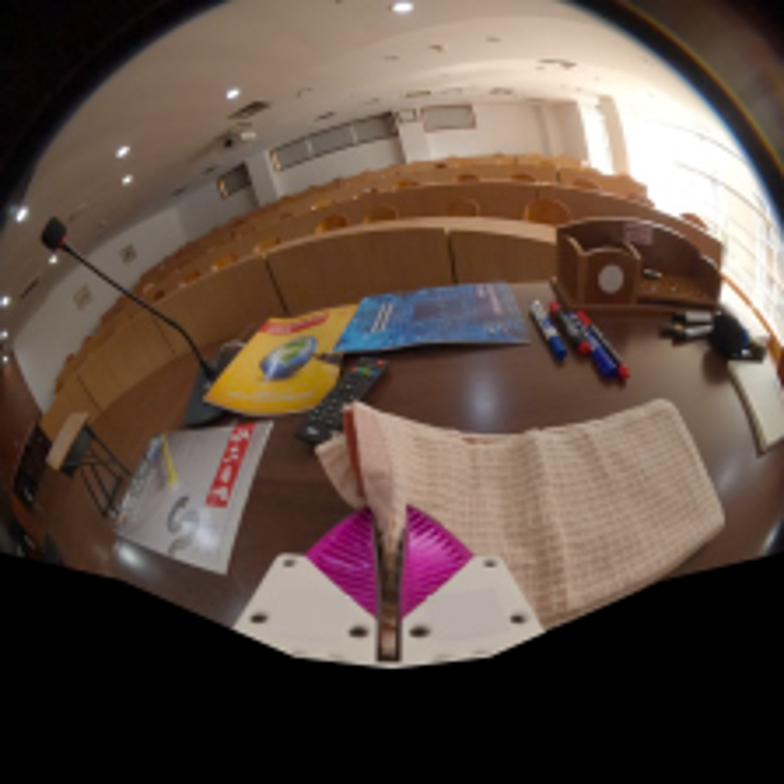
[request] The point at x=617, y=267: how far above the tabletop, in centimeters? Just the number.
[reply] 8.0
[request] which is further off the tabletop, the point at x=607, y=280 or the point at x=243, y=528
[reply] point at x=607, y=280
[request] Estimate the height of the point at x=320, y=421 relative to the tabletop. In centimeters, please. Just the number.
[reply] 1.8
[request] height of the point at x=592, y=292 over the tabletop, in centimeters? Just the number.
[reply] 3.5
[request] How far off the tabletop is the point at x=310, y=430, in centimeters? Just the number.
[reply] 2.0
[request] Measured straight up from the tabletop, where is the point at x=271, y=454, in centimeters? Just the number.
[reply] 0.0
